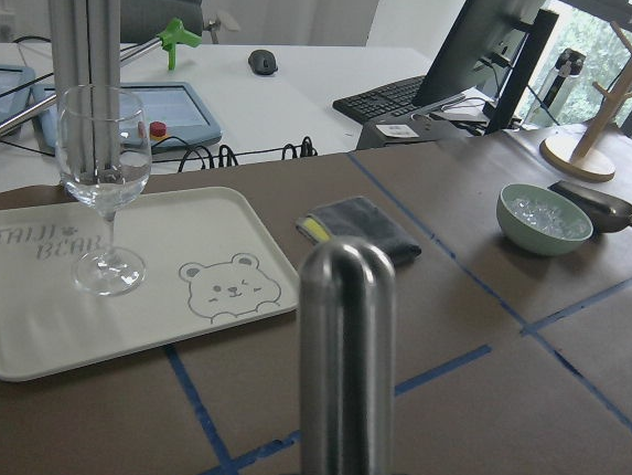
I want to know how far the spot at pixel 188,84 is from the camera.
121 centimeters.
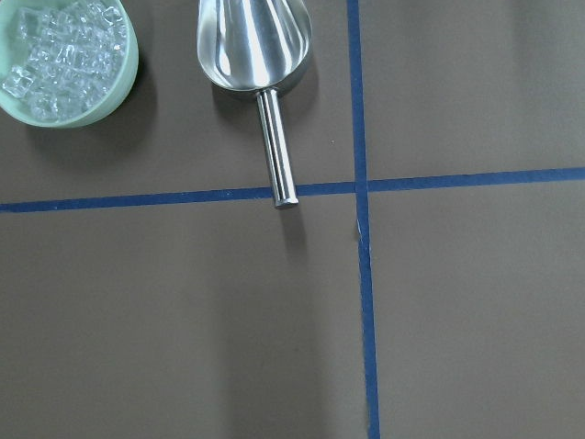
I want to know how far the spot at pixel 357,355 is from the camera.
36 centimeters.
